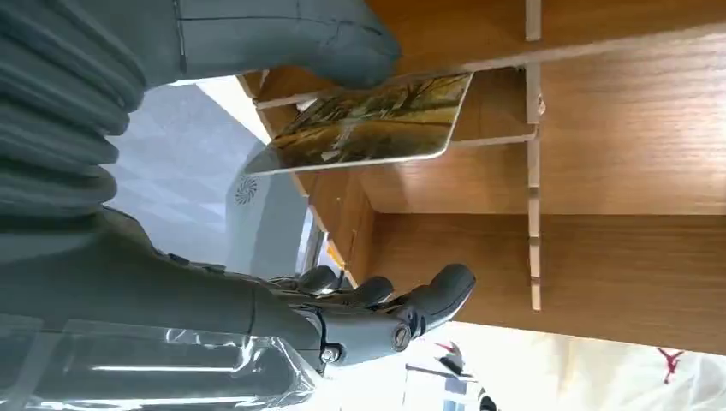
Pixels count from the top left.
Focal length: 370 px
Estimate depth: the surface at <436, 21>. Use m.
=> I'd say 0.12 metres.
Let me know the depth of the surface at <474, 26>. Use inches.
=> Roughly 4 inches.
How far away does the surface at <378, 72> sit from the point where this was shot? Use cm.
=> That's 11 centimetres.
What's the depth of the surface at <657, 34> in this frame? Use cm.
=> Around 9 centimetres.
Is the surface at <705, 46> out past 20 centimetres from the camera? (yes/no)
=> No
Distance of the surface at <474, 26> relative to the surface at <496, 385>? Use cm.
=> It comes to 61 centimetres.
